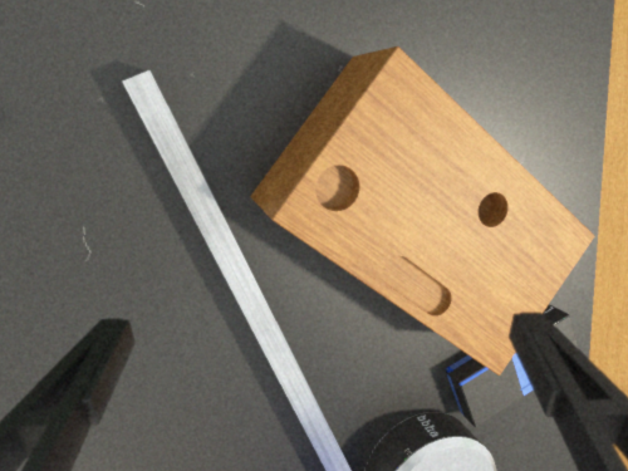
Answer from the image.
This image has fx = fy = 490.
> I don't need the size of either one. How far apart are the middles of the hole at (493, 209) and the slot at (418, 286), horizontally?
6cm
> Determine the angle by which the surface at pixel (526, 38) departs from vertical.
90 degrees
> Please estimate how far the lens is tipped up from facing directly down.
23 degrees
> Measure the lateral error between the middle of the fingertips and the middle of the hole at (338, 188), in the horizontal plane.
4cm
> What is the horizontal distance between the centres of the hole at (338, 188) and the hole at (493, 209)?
9cm
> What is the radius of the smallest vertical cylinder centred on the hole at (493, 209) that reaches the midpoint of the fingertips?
13cm
